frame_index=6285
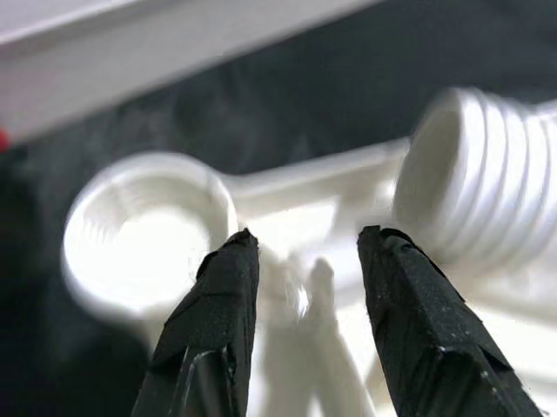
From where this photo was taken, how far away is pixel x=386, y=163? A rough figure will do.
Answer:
169 millimetres
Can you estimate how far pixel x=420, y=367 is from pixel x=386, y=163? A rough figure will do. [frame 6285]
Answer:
119 millimetres
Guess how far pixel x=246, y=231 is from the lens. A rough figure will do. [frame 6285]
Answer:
106 millimetres
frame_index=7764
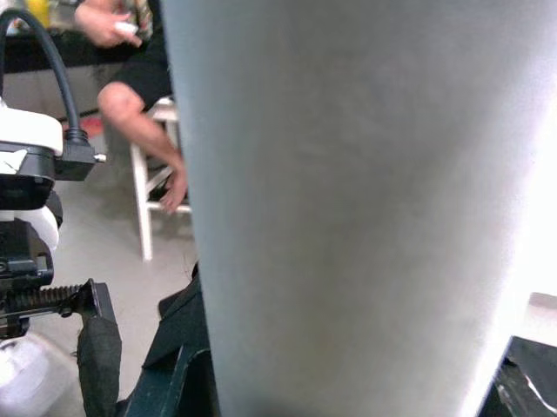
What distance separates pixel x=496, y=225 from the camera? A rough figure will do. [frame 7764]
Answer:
48 millimetres
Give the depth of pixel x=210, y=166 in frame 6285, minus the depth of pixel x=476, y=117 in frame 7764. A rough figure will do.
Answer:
112 millimetres
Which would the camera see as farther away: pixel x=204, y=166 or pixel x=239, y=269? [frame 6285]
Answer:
pixel x=204, y=166
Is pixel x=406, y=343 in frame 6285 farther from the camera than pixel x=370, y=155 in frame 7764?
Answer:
yes
